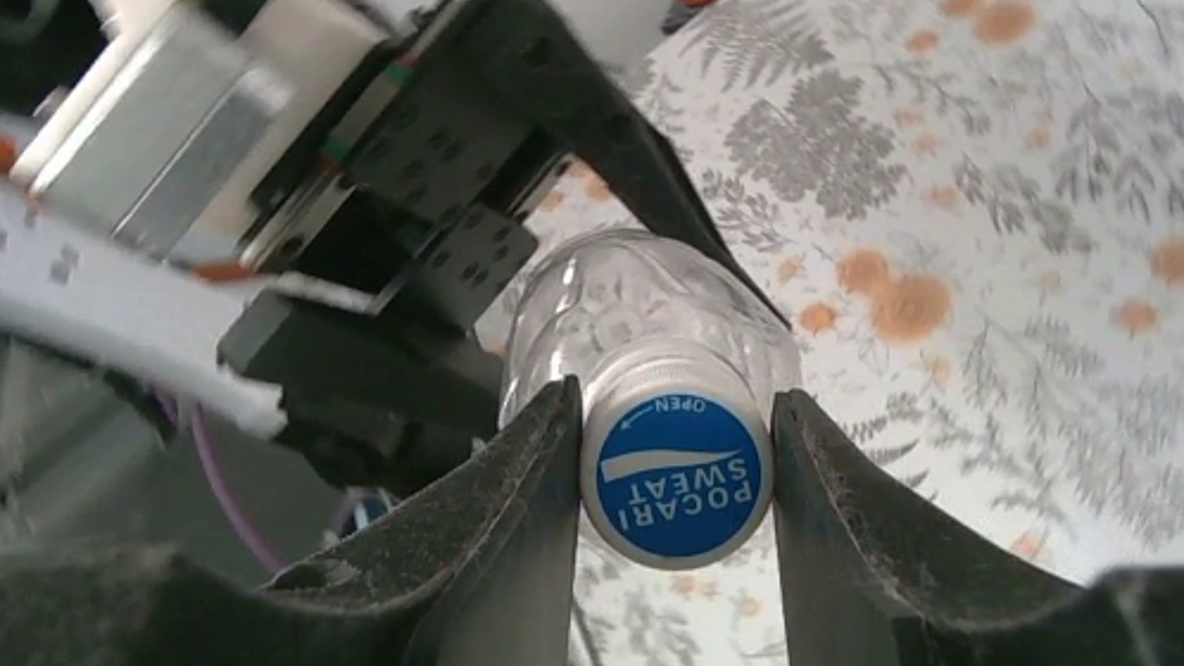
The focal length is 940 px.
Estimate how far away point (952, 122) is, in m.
0.596
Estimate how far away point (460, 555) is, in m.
0.080
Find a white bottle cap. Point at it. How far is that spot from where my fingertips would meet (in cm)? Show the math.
Where the fingertips would meet: at (678, 404), depth ≈ 14.9 cm
White bottle cap: at (676, 465), depth ≈ 13.7 cm
Forward = object depth − fingertip depth = 13.7 − 14.9 = -1.2 cm
Right of the fingertips ≈ 0.0 cm
Down from the fingertips ≈ 0.7 cm
Total distance = √(forward² + right² + down²) = √((-1.2)² + 0.0² + 0.7²) = 1.4 cm
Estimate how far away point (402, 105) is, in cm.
20.9
